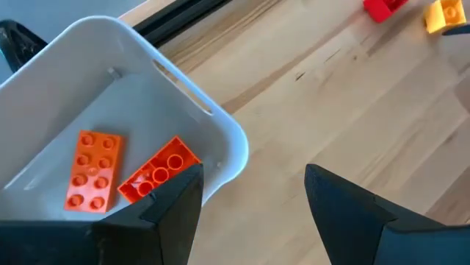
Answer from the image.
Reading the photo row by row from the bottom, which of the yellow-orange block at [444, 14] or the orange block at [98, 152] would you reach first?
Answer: The orange block.
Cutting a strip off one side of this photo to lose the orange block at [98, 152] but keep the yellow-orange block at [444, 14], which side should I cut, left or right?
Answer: Left.
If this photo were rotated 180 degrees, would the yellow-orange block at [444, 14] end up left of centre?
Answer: Yes.
